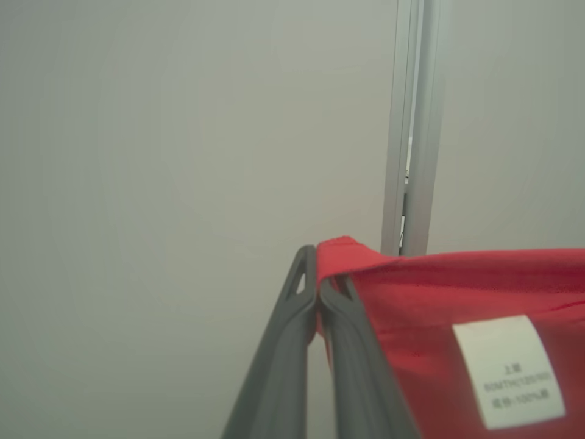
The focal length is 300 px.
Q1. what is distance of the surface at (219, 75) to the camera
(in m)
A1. ~0.407 meters

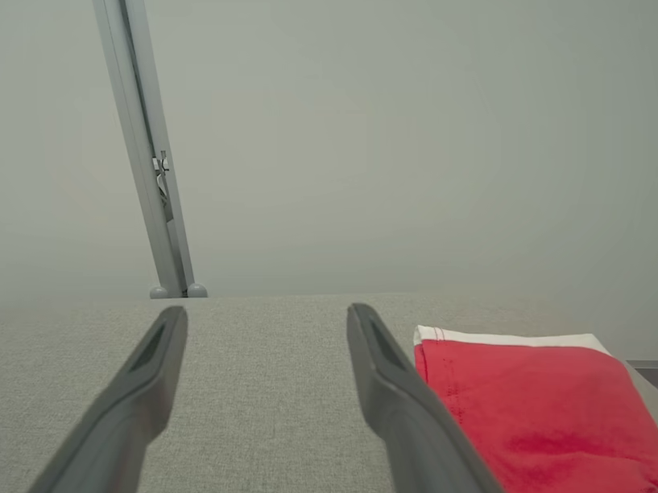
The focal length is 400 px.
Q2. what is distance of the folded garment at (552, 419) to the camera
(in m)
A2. ~0.246 meters

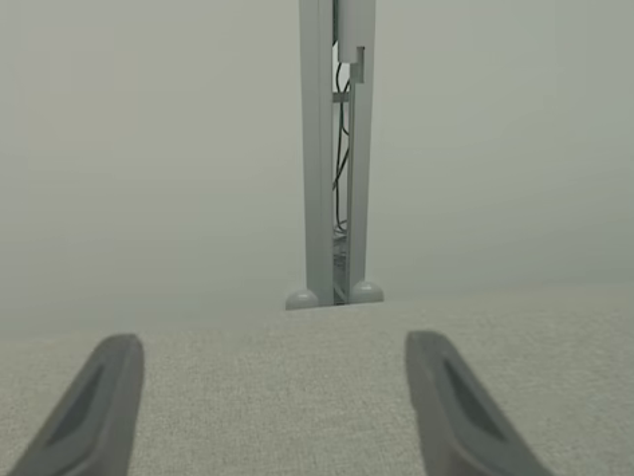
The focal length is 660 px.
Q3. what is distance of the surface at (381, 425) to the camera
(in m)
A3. ~0.326 meters

